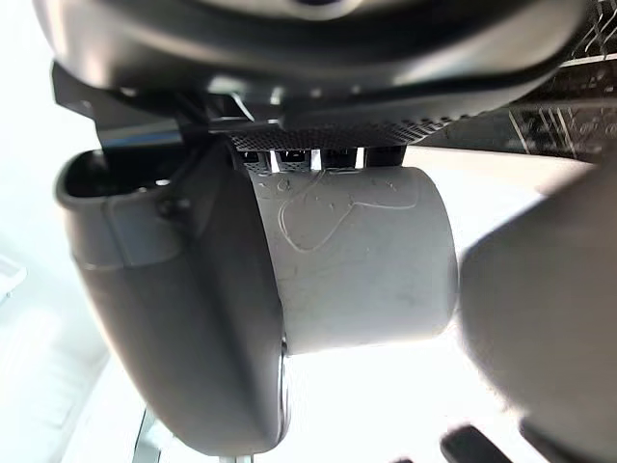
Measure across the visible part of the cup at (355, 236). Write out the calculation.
Real size: about 5.4 cm
Endpoints: (348, 171), (369, 344)
Size in pixels = sqrt((369 - 348)^2 + (344 - 171)^2) = 174 px
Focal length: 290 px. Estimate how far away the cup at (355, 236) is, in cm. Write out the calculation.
Distance = focal length * real size / size in pixels = 290 * 5.4 / 174 = 9.0 cm
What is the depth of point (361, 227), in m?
0.09
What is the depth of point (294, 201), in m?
0.09
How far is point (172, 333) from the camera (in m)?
0.05
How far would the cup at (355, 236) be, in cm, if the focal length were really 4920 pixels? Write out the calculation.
Distance = focal length * real size / size in pixels = 4920 * 5.4 / 174 = 152.7 cm
